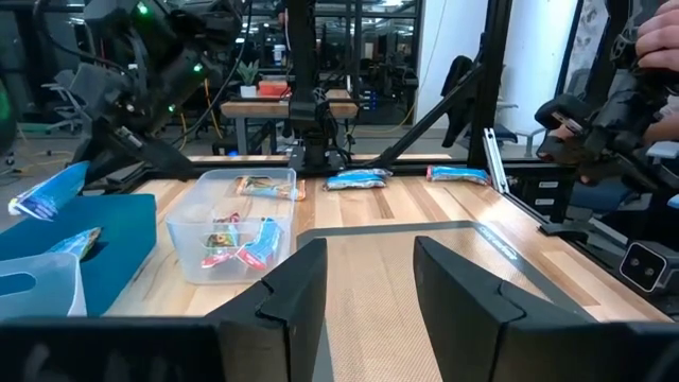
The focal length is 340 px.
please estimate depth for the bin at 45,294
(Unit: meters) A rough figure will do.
0.30 m
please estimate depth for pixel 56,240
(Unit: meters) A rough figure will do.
0.44 m
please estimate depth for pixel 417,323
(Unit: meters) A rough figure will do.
0.34 m
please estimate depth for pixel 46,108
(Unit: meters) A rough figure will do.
4.11 m
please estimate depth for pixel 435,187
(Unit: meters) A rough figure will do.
0.70 m
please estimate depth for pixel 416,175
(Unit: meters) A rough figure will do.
0.77 m
